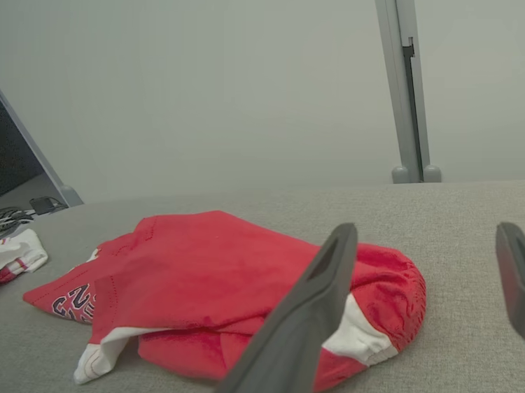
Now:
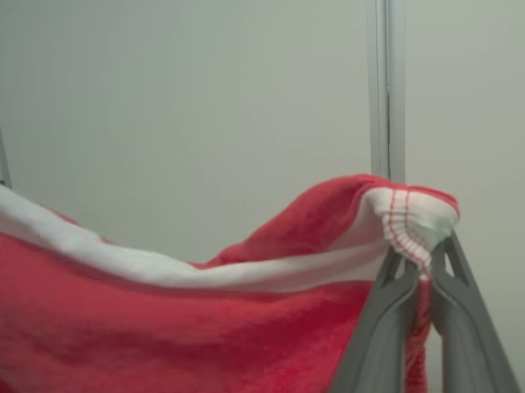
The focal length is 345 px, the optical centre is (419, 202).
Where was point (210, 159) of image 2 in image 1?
out of view
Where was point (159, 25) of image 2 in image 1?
out of view
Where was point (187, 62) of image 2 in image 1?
out of view
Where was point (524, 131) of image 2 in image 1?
out of view
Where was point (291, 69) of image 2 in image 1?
out of view
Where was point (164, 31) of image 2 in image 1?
out of view
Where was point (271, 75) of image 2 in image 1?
out of view
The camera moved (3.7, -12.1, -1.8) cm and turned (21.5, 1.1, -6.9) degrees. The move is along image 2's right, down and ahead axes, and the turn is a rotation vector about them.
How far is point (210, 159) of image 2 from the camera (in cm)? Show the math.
Same point in image 1: out of view, so can't triangulate
Depth by eye ≈ 75.5 cm
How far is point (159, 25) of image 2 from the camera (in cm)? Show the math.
Same point in image 1: out of view, so can't triangulate
Depth by eye ≈ 71.7 cm
